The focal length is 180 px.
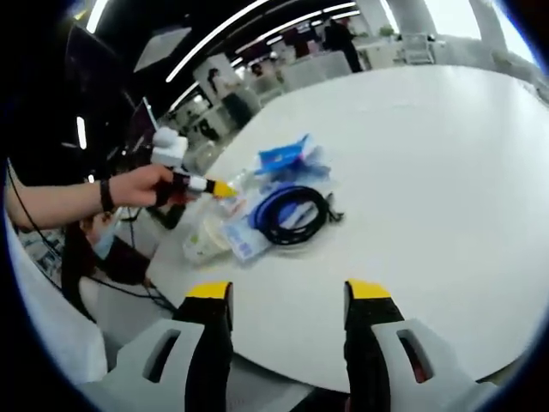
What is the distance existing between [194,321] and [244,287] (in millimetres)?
202

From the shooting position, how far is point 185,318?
0.203 feet

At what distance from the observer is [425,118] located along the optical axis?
0.300 m

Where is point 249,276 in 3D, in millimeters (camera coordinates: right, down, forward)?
(-52, 115, 258)

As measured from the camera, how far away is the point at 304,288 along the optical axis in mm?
208

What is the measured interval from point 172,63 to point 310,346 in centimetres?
512.1

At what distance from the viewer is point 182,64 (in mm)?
2917

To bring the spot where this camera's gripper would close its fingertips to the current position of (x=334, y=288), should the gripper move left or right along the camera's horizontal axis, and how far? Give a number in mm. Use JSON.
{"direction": "right", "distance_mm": 49}

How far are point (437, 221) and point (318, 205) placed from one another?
0.578 feet

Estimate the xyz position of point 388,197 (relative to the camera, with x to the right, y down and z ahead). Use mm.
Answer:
(153, -5, 235)

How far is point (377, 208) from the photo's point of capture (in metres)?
0.235

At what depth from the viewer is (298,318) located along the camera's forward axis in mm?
183

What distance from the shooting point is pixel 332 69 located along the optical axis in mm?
870

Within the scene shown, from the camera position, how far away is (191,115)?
367.2cm

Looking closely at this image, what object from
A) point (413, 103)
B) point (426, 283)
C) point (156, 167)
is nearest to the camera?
point (426, 283)

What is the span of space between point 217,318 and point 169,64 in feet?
16.621

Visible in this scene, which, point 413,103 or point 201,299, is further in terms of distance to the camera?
point 413,103

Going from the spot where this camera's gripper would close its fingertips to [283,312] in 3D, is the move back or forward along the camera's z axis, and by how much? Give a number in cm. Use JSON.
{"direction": "forward", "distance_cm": 6.9}

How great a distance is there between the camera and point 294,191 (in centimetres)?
30.4

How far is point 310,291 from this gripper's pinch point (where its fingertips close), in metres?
0.095

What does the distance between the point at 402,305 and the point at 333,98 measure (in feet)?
2.278

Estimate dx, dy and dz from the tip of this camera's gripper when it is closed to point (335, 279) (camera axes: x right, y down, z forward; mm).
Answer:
(52, 38, 71)

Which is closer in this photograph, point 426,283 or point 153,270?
point 426,283

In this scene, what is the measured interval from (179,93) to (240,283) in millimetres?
4873

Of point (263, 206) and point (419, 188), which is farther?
point (263, 206)

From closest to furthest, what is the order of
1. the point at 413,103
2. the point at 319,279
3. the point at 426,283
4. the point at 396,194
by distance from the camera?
1. the point at 426,283
2. the point at 319,279
3. the point at 396,194
4. the point at 413,103

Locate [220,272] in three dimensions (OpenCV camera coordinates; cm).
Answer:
(-10.9, 12.4, 28.9)
